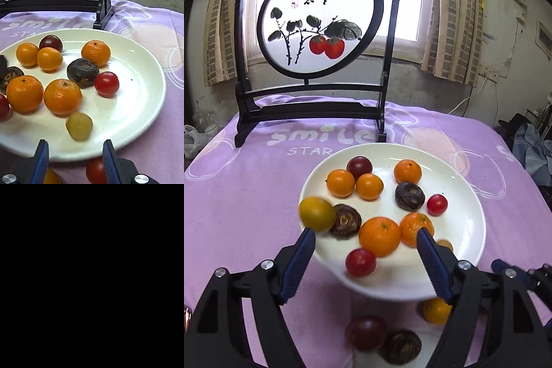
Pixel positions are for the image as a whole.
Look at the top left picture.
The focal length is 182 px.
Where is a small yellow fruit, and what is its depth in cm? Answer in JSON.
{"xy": [79, 126], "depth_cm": 17.9}
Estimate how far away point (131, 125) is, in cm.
18.6
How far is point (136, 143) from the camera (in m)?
0.188
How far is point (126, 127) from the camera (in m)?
0.188
